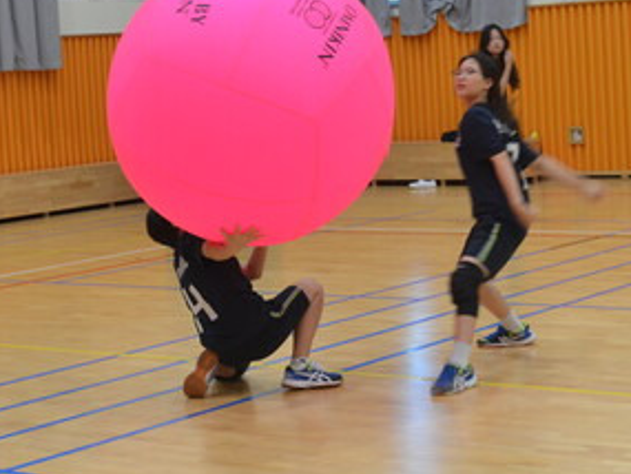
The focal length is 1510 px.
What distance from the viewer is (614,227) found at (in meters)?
11.7

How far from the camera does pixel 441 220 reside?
42.8ft

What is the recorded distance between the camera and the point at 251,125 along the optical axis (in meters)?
4.81

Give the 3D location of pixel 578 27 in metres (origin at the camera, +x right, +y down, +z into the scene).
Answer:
(2.76, -2.19, 15.79)

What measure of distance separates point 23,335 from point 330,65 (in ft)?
12.8

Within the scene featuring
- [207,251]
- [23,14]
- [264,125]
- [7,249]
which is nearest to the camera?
[264,125]

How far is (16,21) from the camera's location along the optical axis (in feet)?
49.9

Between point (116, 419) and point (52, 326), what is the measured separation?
8.27 ft

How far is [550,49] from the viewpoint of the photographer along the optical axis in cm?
1600

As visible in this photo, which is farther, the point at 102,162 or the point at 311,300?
the point at 102,162

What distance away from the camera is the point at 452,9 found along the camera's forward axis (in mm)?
16411

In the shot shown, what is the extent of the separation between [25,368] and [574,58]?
32.1ft

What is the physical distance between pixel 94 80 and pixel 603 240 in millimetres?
7234

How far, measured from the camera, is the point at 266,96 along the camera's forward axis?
4805mm

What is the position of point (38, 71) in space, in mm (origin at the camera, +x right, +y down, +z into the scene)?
(-2890, -1720, 15667)

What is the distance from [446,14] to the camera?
53.9 ft

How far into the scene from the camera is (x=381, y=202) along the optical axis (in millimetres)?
15120

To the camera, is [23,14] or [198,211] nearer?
[198,211]

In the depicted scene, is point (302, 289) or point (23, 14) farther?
point (23, 14)

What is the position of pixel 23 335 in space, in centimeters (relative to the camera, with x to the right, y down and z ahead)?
(-161, 54, 832)

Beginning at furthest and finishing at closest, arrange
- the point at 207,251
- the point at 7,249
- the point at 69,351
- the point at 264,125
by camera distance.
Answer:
1. the point at 7,249
2. the point at 69,351
3. the point at 207,251
4. the point at 264,125

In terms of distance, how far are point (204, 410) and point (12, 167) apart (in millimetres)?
9767

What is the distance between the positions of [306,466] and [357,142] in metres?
1.13
